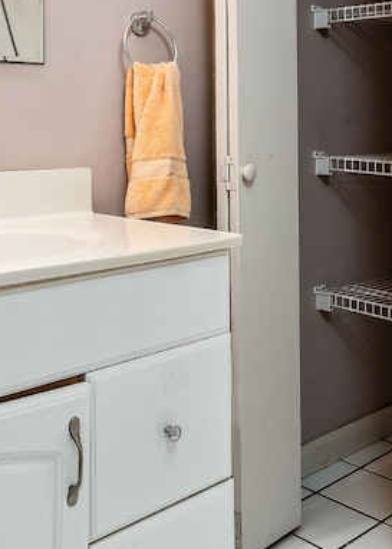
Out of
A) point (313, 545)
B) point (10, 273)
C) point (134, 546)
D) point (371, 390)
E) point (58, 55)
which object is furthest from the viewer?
point (371, 390)

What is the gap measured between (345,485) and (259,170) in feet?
3.44

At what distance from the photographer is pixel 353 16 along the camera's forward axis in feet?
7.08

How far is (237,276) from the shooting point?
6.24ft

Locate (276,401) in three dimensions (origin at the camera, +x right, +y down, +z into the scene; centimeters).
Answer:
(20, 31, 205)

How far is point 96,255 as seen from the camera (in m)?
1.23

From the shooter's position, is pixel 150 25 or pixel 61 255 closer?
pixel 61 255

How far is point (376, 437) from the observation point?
274cm

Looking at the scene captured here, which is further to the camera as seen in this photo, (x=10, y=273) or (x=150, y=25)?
(x=150, y=25)

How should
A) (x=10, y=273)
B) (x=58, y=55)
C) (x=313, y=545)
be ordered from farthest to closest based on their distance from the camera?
(x=313, y=545)
(x=58, y=55)
(x=10, y=273)

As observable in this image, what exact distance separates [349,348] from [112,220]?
1208mm

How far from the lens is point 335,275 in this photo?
2.51 meters

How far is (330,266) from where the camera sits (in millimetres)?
2485

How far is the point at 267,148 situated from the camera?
1.93m

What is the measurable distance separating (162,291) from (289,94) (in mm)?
846

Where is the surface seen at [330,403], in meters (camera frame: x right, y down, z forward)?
(0.43, 0.39, 2.55)

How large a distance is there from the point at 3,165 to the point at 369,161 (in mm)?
1014

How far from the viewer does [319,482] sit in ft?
8.06

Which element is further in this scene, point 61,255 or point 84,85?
point 84,85

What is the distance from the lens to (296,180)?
2.02 metres

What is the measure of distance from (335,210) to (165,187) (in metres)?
0.82

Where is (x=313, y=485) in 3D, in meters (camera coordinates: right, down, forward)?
(0.35, 0.61, 2.44)

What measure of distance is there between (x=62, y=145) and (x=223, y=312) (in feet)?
1.90
